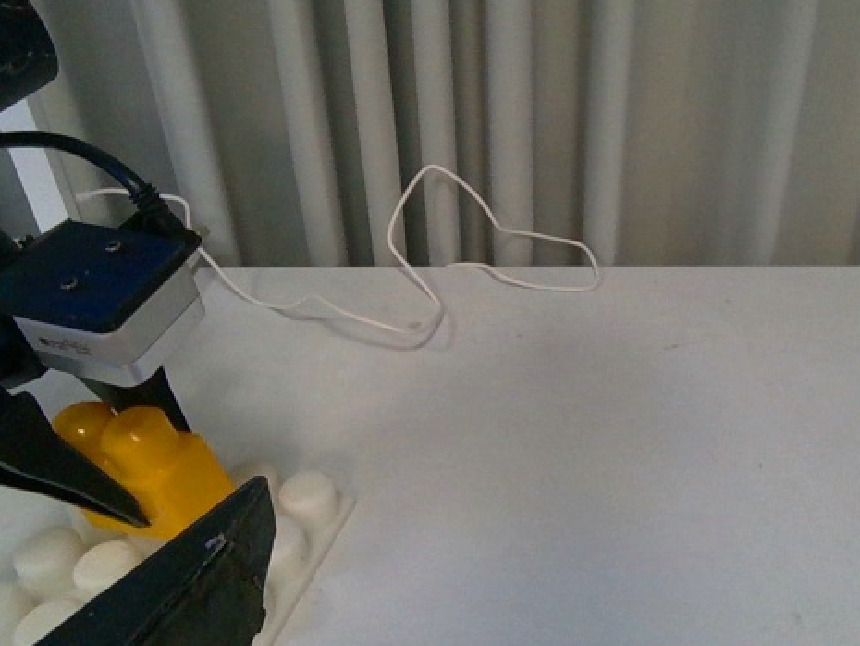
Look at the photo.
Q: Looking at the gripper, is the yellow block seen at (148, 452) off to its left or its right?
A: left
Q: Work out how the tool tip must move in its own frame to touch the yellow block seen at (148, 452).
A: left 14.3 centimetres, down 11.2 centimetres and forward 14.4 centimetres
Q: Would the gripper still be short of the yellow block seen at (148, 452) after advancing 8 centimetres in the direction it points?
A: yes
